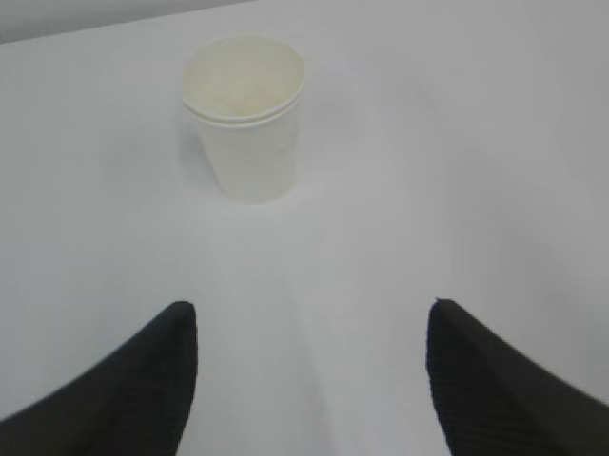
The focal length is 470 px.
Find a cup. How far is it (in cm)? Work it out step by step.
Pixel: (244, 80)
Edges: (231, 196), (248, 35)
Size in pixels = √((248 − 231)² + (196 − 35)²) = 162 px
Actual size ≈ 10.2 cm
Depth = focal length × actual size ÷ size in pixels = 470 × 10.2 ÷ 162 = 29.6 cm
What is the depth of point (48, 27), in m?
0.45
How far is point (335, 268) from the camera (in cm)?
28.6
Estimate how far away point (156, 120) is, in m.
0.37
